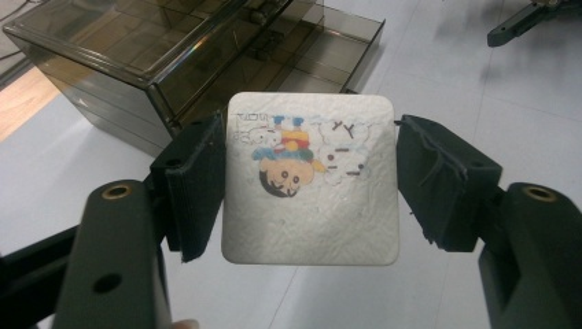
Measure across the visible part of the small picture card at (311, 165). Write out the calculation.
Physical span ≈ 5.0 cm
Endpoints: (310, 263), (312, 94)
Apparent span = sqrt((312 - 310)^2 + (263 - 94)^2) = 169 px
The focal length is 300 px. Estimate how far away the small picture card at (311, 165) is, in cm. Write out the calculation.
Distance from the camera = focal length * physical span / apparent span = 300 * 5.0 / 169 = 8.9 cm
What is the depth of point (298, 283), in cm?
19.8
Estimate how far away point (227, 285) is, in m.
0.201
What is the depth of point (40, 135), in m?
0.282
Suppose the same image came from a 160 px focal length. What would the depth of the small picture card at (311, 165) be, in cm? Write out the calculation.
Distance from the camera = focal length * physical span / apparent span = 160 * 5.0 / 169 = 4.7 cm
